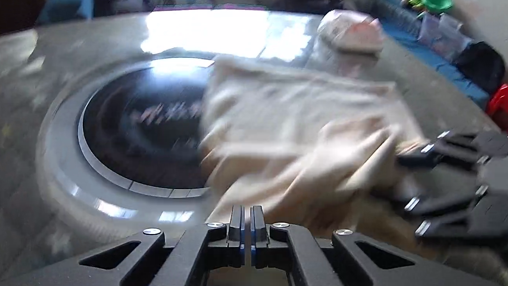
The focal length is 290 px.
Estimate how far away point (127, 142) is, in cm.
27.2
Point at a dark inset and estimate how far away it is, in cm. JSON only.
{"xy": [151, 125], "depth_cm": 29.7}
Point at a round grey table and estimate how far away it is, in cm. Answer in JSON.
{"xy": [3, 109], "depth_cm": 27.0}
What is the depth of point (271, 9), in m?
1.816
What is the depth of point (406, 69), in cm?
53.9
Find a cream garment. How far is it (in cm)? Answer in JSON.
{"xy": [300, 117], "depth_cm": 32.6}
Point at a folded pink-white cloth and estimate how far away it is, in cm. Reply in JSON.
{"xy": [354, 35], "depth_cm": 52.0}
